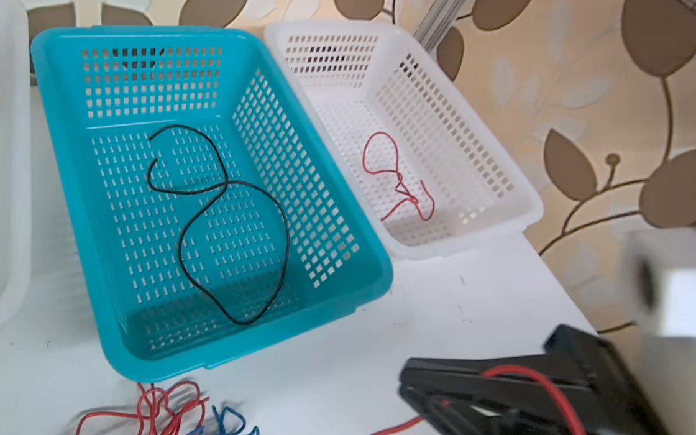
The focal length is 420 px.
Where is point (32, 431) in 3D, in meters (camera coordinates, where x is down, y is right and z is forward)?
(0.159, -0.247, 0.277)

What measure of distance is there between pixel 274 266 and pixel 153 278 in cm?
13.6

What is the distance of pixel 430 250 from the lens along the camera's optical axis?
0.442 m

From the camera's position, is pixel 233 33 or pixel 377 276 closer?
pixel 377 276

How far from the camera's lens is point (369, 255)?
16.11 inches

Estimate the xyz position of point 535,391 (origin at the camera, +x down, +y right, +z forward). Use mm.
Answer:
(76, 82, 216)

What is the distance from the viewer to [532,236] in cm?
77.8

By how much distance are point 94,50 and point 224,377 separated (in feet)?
1.137

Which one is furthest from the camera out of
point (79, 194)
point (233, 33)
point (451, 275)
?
point (451, 275)

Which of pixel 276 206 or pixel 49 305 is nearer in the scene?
pixel 49 305

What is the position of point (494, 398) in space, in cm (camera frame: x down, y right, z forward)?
(8.0, 6.6, 21.6)

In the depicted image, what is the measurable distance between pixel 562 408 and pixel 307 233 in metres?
0.301

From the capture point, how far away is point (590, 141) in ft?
2.300

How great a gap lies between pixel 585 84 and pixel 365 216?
448mm

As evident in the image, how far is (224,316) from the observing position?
40.3 centimetres

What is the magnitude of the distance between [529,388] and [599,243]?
0.565 meters

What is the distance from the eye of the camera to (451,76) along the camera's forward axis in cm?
84.7

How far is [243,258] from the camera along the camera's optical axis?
449mm

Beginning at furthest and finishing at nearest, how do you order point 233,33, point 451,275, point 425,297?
point 451,275, point 425,297, point 233,33

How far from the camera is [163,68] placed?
458 mm

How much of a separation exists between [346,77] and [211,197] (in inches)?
12.77

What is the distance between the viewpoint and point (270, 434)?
1.210 ft

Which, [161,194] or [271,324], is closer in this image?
[271,324]
